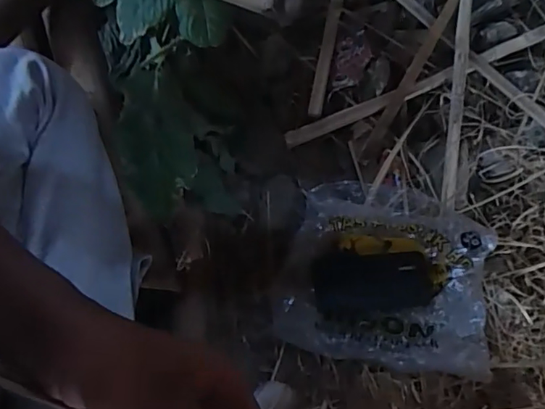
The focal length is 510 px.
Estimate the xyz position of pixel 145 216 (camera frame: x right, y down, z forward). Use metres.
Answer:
(-0.159, 0.015, 0.649)

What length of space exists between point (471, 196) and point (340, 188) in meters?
0.220

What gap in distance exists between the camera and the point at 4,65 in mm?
550

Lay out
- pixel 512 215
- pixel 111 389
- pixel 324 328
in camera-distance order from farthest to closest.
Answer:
pixel 512 215 > pixel 324 328 > pixel 111 389

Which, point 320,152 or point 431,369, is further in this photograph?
point 320,152

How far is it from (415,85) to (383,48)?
0.091 meters

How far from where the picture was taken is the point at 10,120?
50.9 cm

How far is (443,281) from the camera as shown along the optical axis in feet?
2.336

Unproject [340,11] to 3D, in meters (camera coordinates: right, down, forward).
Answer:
(0.122, -0.345, 0.905)

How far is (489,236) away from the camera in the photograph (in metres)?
0.690

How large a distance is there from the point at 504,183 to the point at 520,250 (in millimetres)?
121

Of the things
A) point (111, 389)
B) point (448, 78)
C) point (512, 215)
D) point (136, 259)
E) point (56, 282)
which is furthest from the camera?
point (448, 78)

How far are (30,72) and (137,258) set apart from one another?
0.231 meters

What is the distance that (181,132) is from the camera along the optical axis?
2.197ft

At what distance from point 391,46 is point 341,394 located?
592mm

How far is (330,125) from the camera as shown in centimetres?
82.9

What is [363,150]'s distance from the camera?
0.817 m

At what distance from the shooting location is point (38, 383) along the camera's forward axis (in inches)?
12.16

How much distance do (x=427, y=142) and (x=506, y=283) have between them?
255 mm

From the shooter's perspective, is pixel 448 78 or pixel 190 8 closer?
pixel 190 8

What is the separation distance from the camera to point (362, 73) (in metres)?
0.859

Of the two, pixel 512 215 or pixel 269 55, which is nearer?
pixel 512 215

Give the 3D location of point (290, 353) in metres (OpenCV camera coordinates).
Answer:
(0.027, 0.211, 0.718)
